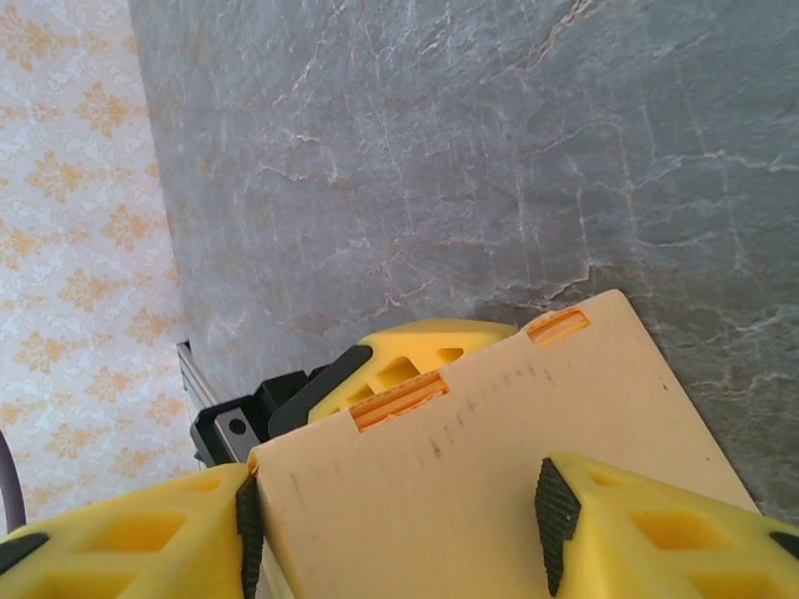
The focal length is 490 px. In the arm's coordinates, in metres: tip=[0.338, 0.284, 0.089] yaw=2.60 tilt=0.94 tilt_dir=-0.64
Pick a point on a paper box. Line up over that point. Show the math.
Paper box: pixel (487, 463)
Where the gripper would land: (406, 478)
Gap right in the image ≈ 0.008 m
Gap up in the image ≈ 0.002 m
Image right, in the arm's axes = (cos(yaw), sin(yaw)) = (cos(2.60), sin(2.60)) = (-0.857, 0.516)
Image up, in the arm's axes = (-sin(yaw), cos(yaw)) = (-0.516, -0.857)
Move = gap right × image right + gap up × image up = 0.008 × (-0.857, 0.516) + 0.002 × (-0.516, -0.857) = (-0.008, 0.002) m
Goal = tip + move = (0.338, 0.284) + (-0.008, 0.002) = (0.330, 0.286) m
Distance to move = √((-0.008)² + 0.002²) = 0.008 m
Lined up already (within 0.02 m)? 0.008 < 0.02, so yes
